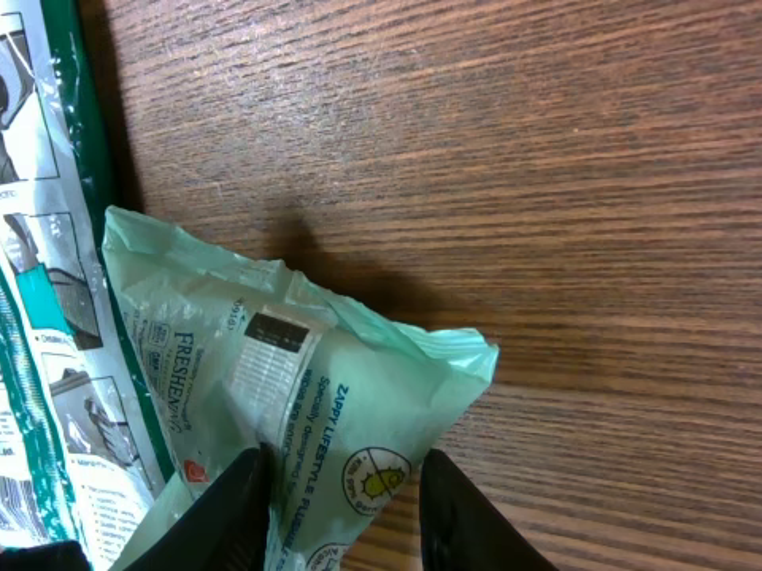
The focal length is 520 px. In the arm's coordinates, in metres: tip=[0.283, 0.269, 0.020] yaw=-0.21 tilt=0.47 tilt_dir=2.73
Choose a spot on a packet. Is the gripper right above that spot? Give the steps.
Packet: at (283, 370)
Where the gripper would land: (343, 473)
Error right in the picture ≈ -0.008 m
Error up in the picture ≈ 0.022 m
Picture right, in the arm's axes = (cos(yaw), sin(yaw)) = (cos(-0.21), sin(-0.21)) = (0.978, -0.208)
Picture up, in the arm's axes = (-sin(yaw), cos(yaw)) = (0.208, 0.978)
Move = error right × picture right + error up × picture up = -0.008 × (0.978, -0.208) + 0.022 × (0.208, 0.978) = (-0.003, 0.023) m
Goal = tip + move = (0.283, 0.269) + (-0.003, 0.023) = (0.280, 0.292) m
Length of the move = √((-0.003)² + 0.023²) = 0.023 m
Lined up (within 0.02 m)? 0.023 ≥ 0.02, so no
